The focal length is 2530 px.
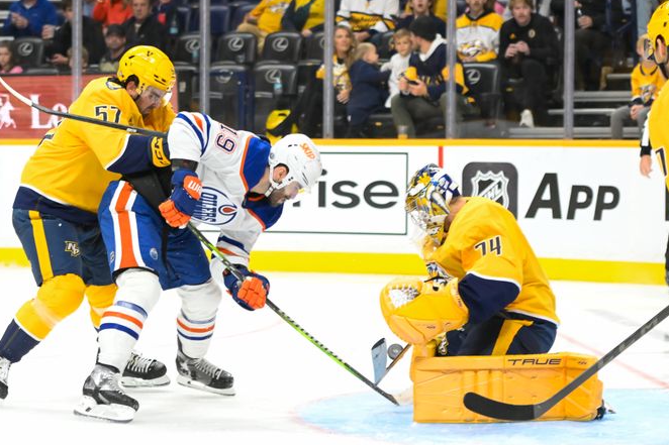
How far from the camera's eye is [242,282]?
823 cm

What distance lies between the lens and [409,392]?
838 cm

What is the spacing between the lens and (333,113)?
1719cm

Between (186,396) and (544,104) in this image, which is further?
(544,104)

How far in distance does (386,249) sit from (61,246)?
8.21m

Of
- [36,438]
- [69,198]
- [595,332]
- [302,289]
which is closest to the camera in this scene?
[36,438]

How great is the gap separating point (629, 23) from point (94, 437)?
934 centimetres

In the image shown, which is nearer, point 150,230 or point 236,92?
point 150,230

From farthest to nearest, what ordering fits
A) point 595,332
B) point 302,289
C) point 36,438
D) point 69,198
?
1. point 302,289
2. point 595,332
3. point 69,198
4. point 36,438

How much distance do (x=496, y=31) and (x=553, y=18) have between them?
1.37 feet

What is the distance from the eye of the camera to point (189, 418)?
8109mm

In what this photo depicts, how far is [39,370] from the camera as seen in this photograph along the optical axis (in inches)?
384

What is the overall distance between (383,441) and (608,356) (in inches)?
27.5

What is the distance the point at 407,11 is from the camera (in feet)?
55.6

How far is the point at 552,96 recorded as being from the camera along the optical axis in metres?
16.4

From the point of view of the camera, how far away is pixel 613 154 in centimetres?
1567

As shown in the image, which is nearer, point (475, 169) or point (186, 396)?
point (186, 396)

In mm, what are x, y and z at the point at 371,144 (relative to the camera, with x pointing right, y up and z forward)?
(244, 515, 16781)

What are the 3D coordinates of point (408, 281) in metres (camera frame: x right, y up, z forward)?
(0.22, -0.17, 7.56)

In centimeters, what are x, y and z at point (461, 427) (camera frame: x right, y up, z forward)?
(38, -62, 764)

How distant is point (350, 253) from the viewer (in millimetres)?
16814

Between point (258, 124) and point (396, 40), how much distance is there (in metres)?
1.14

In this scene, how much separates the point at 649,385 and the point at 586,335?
2548 mm
